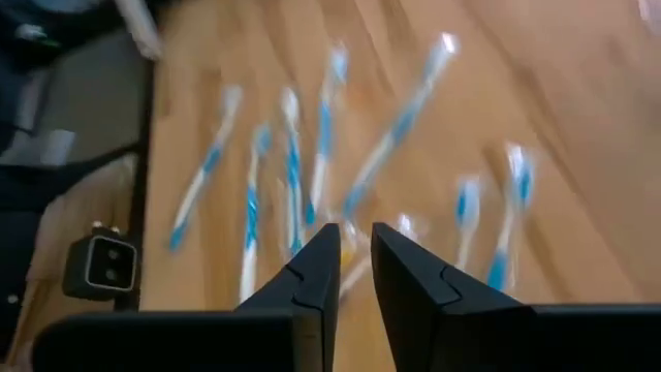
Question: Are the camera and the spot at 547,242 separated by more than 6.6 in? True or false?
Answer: true

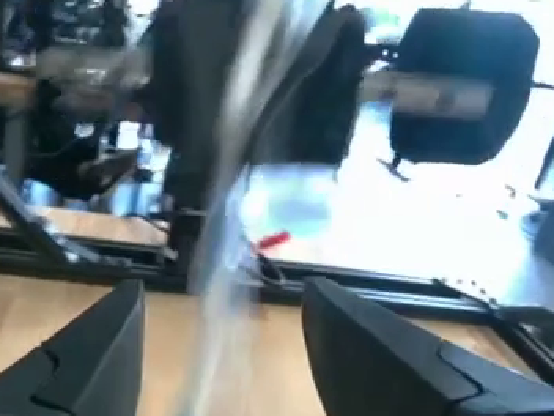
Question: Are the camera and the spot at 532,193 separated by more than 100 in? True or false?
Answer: true

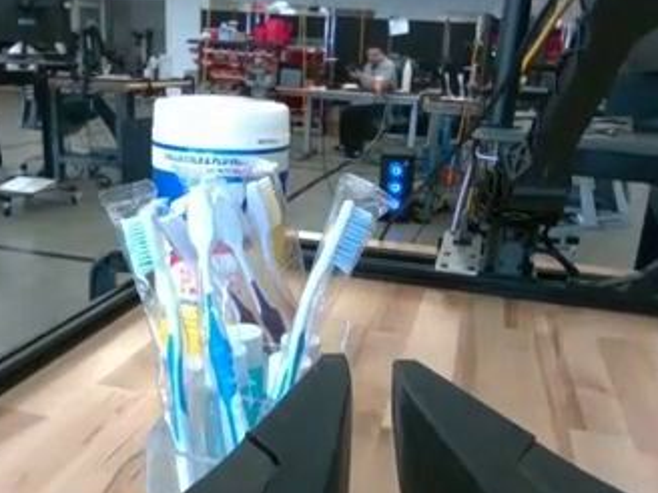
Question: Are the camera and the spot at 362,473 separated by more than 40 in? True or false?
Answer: false

